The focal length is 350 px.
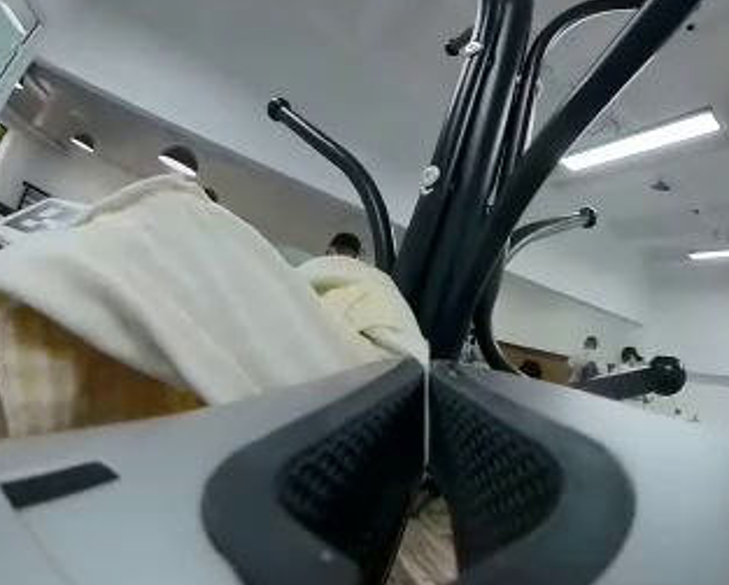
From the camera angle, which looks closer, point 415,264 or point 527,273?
point 415,264

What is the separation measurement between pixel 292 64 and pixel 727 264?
19.577 ft

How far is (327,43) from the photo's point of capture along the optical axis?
9.460 feet

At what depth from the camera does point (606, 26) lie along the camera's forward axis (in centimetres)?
168.6

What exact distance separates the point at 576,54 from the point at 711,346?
4.31m

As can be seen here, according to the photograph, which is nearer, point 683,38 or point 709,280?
point 683,38

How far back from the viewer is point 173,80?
2.54 meters

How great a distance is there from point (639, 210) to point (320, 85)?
4.10m

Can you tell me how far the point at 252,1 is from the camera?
2.64 metres

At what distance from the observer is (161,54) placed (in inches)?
98.28

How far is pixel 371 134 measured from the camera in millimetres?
3059

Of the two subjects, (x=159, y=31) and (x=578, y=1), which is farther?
(x=159, y=31)

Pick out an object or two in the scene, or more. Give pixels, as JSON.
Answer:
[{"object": "cloth", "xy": [164, 287]}]

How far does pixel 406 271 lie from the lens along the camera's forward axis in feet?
0.63

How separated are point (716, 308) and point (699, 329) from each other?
0.37 m

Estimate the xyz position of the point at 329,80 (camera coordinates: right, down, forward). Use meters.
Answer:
(-0.388, -1.923, 2.914)

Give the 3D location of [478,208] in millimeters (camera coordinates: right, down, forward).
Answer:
(61, -44, 181)

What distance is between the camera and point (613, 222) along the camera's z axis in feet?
13.49
